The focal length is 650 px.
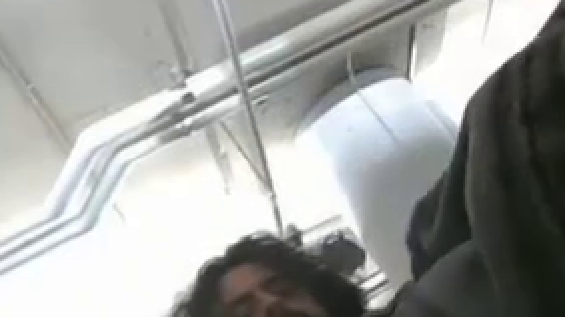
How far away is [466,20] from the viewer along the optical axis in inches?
128.79

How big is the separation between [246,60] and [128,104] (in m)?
0.472

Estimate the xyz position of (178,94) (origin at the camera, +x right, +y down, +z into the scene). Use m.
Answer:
(-0.370, -0.225, 2.467)

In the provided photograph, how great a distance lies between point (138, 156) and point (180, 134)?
17.4 centimetres

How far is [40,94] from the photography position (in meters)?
2.298

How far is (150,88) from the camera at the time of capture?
2.499 meters

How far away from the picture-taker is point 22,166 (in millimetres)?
2466

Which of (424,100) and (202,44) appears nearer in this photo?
(202,44)

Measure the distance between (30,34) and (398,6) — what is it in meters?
1.420

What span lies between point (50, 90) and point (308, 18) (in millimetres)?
1068

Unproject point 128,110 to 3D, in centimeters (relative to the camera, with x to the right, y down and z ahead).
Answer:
(-55.1, -16.6, 247.5)

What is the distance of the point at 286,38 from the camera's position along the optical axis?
2653mm

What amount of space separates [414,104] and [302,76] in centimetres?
57.1

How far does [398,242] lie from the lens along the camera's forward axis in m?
2.598

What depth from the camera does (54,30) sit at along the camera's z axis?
2168 millimetres

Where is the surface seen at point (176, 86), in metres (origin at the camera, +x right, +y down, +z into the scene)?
(-0.383, -0.259, 2.511)

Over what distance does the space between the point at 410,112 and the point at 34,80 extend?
153.5 cm

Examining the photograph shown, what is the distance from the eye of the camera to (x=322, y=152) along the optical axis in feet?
10.075

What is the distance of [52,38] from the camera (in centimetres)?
218.6
